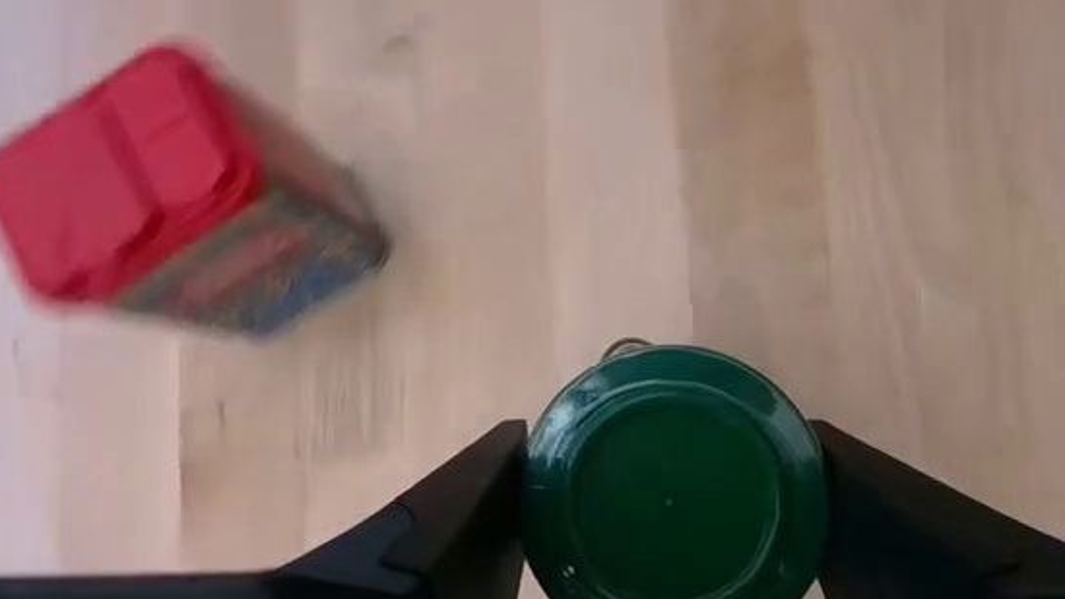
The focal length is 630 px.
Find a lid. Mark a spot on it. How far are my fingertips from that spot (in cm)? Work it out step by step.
Where the fingertips would meet: pixel (662, 459), depth ≈ 11.0 cm
Lid: pixel (674, 516), depth ≈ 8.7 cm
Ahead = object depth - fingertip depth = 8.7 - 11.0 = -2.3 cm
Right of the fingertips ≈ 0.0 cm
Down from the fingertips ≈ 0.4 cm
Straight-line distance = √(ahead² + right² + down²) = √((-2.3)² + 0.0² + 0.4²) = 2.3 cm
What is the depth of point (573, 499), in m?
0.088
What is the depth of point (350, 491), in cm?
21.8
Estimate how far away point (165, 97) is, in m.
0.150
